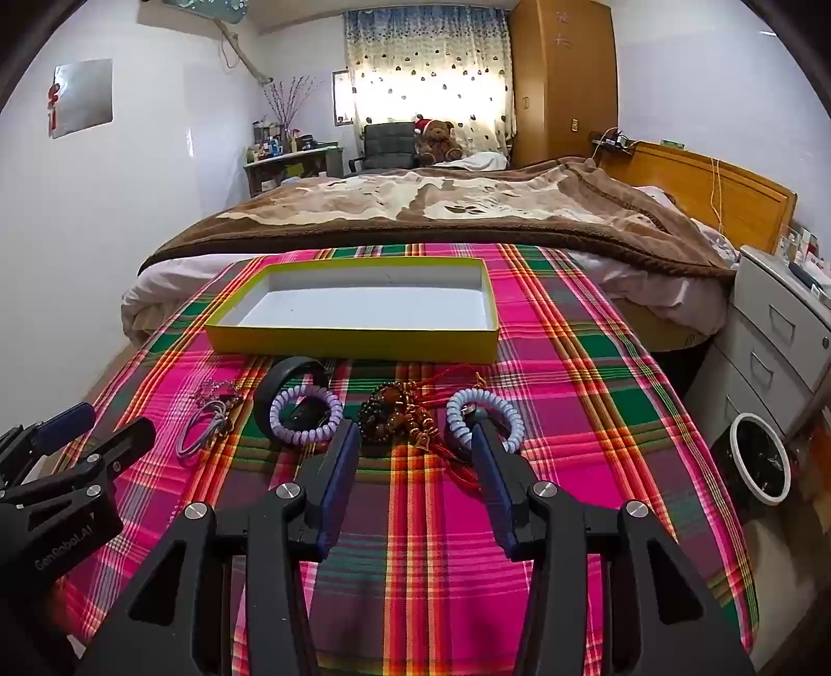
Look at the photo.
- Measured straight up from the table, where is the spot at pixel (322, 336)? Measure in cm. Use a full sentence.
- Measured up from the table, the spot at pixel (322, 336) is at 2.4 cm.
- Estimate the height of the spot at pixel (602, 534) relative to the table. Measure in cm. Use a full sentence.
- The spot at pixel (602, 534) is 9.4 cm above the table.
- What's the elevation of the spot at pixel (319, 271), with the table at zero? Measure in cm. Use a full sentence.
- Measured up from the table, the spot at pixel (319, 271) is at 1.7 cm.
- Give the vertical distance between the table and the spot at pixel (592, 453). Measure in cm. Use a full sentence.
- Relative to the table, the height of the spot at pixel (592, 453) is 0.0 cm.
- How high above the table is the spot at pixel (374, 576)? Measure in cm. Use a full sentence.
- Relative to the table, the height of the spot at pixel (374, 576) is 0.0 cm.
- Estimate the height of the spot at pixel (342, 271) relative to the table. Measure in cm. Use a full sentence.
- Measured up from the table, the spot at pixel (342, 271) is at 1.6 cm.
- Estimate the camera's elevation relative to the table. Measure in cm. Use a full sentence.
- The camera is 16.9 cm above the table.
